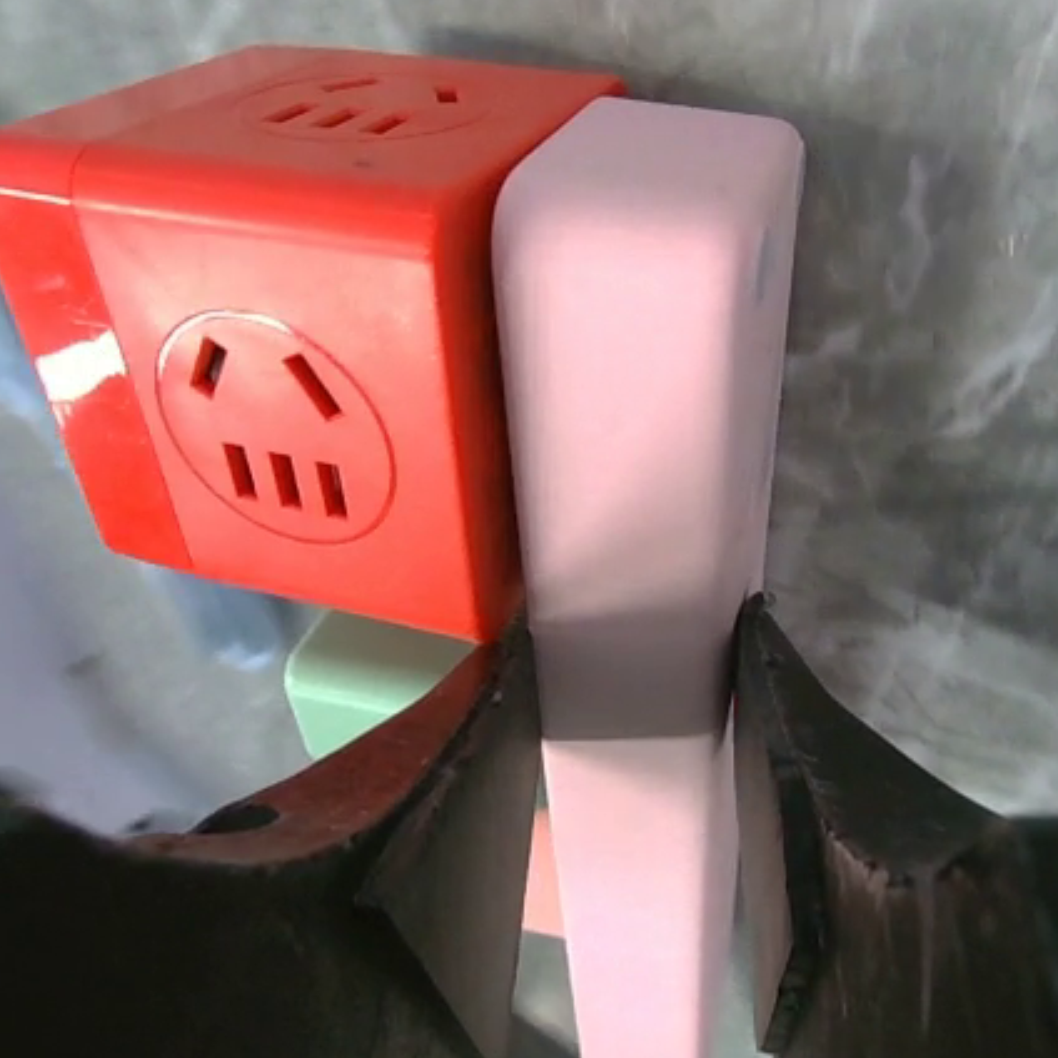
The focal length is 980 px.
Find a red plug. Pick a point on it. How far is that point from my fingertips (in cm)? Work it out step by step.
Where the fingertips would meet: pixel (637, 631), depth ~ 14.9 cm
Red plug: pixel (235, 240), depth ~ 9.8 cm
Forward = object depth - fingertip depth = 9.8 - 14.9 = -5.1 cm
Right of the fingertips ~ -3.9 cm
Down from the fingertips ~ -4.6 cm
Straight-line distance = sqrt(forward**2 + right**2 + down**2) = sqrt((-5.1)**2 + (-3.9)**2 + (-4.6)**2) = 7.9 cm
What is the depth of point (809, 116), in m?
0.124
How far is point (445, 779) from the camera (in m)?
0.084
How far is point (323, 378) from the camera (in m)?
0.105
